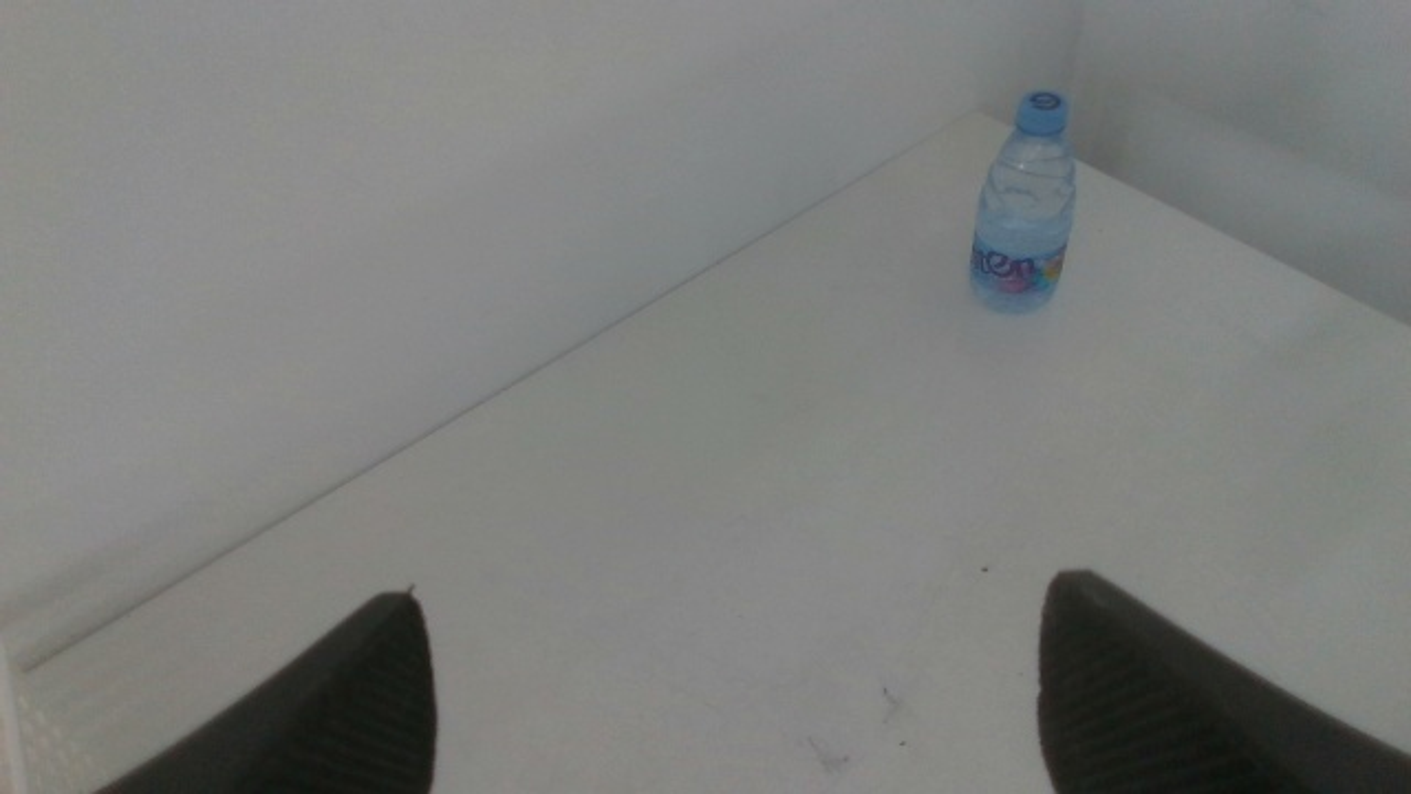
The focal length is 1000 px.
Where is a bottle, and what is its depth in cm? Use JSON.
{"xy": [1030, 188], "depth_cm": 66.1}
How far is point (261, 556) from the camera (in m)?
0.68
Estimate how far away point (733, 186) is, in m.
0.79
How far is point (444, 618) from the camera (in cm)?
63.2
